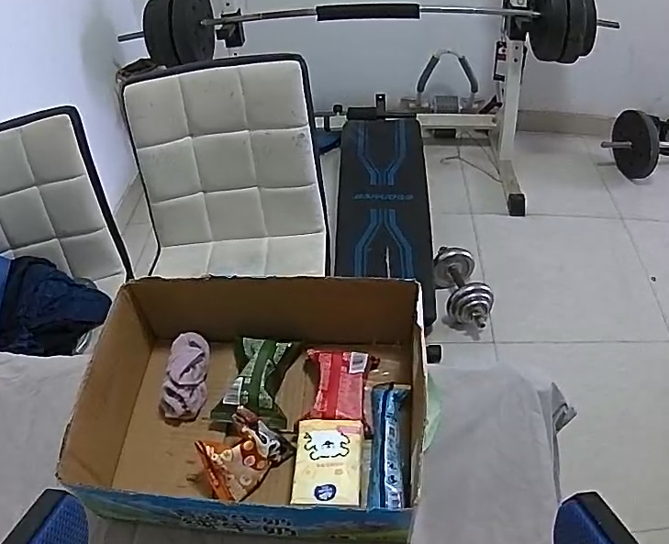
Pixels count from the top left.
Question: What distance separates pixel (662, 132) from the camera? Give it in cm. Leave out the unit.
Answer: 222.8

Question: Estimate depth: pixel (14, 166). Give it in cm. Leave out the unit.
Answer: 113.0

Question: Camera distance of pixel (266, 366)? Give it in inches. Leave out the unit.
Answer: 24.6

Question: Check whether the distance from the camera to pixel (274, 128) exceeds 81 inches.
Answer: Nope.

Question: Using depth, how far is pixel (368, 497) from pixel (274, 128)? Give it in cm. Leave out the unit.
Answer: 86.1

